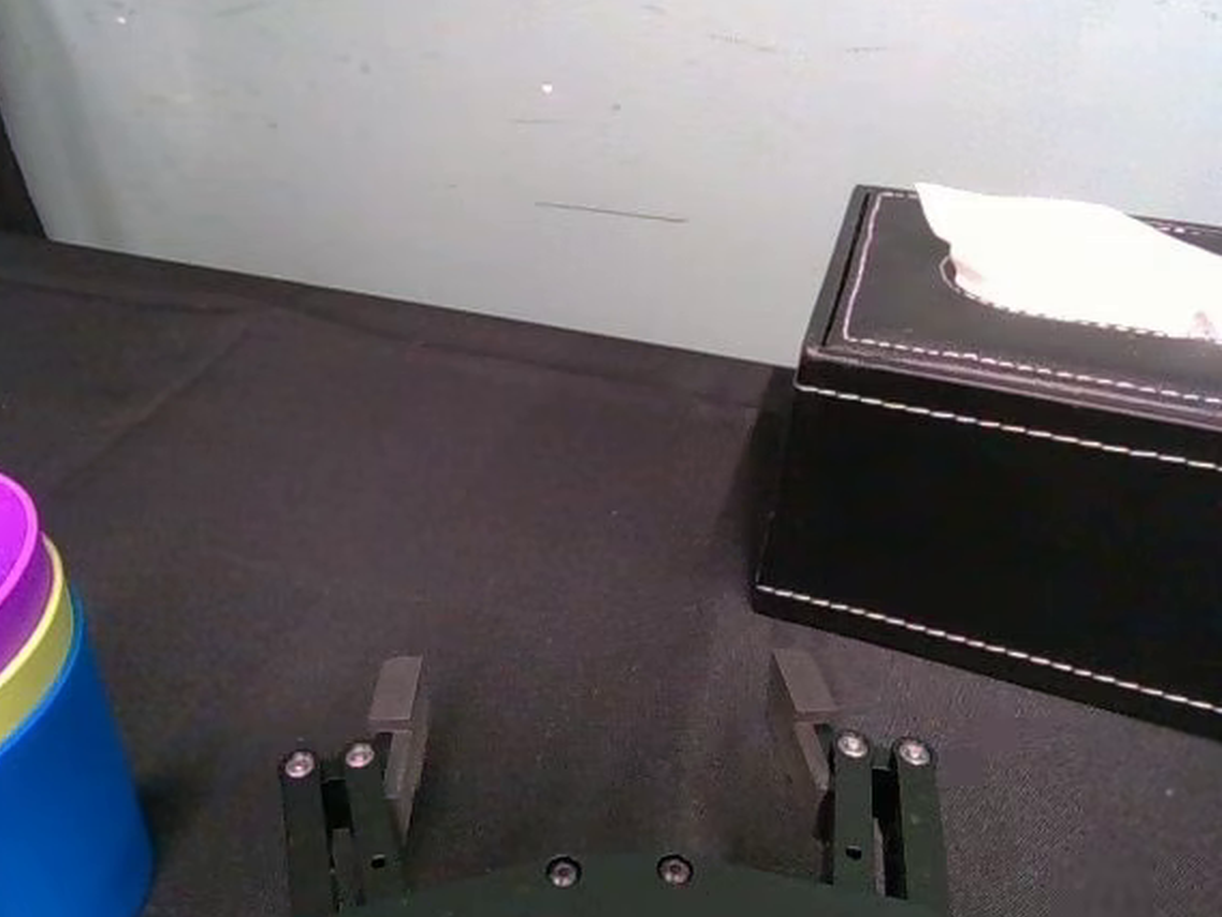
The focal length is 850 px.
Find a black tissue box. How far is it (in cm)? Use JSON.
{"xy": [999, 499], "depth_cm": 21.0}
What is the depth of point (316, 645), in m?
0.26
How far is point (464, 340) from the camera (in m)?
0.40
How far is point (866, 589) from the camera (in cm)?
24.2
